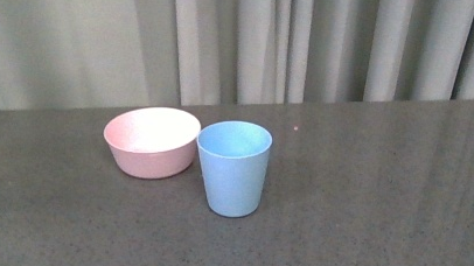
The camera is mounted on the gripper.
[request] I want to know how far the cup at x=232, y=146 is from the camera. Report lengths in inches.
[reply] 20.0 inches
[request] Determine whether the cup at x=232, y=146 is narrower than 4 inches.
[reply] Yep
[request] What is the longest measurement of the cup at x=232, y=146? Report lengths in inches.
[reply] 4.0 inches
